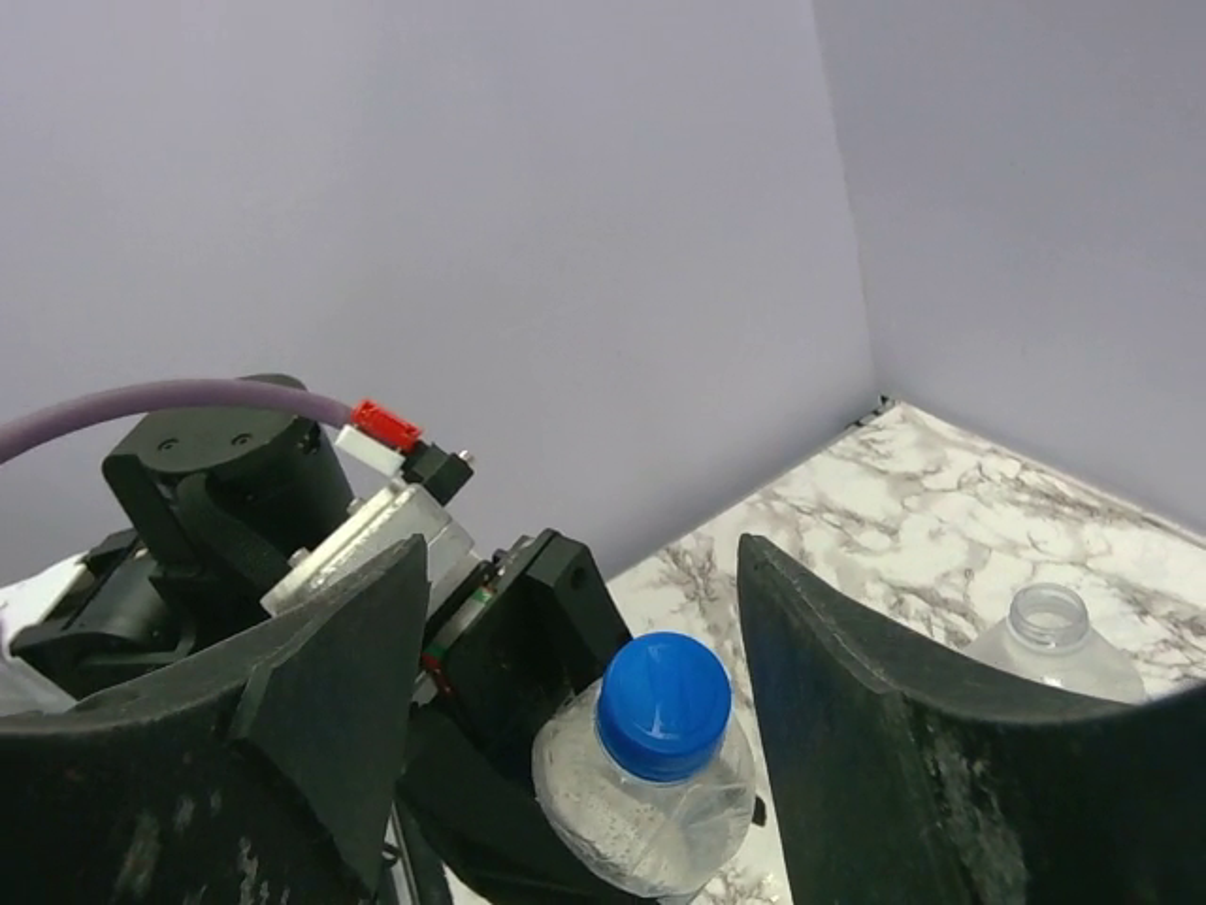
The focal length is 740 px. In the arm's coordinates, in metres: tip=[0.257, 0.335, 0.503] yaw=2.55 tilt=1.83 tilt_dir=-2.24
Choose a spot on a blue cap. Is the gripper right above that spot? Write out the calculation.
Blue cap: pixel (664, 702)
Spot straight below the gripper: (630, 667)
Offset right in the picture ≈ 0.006 m
Offset up in the picture ≈ -0.008 m
Picture right, in the arm's axes = (cos(yaw), sin(yaw)) = (cos(2.55), sin(2.55)) = (-0.830, 0.558)
Picture up, in the arm's axes = (-sin(yaw), cos(yaw)) = (-0.558, -0.830)
Move = offset right × picture right + offset up × picture up = 0.006 × (-0.830, 0.558) + (-0.008) × (-0.558, -0.830) = (-0.001, 0.010) m
New position = tip + move = (0.257, 0.335) + (-0.001, 0.010) = (0.256, 0.345) m
Length of the move = √((-0.001)² + 0.010²) = 0.010 m
Lined up (within 0.02 m)? 0.010 < 0.02, so yes
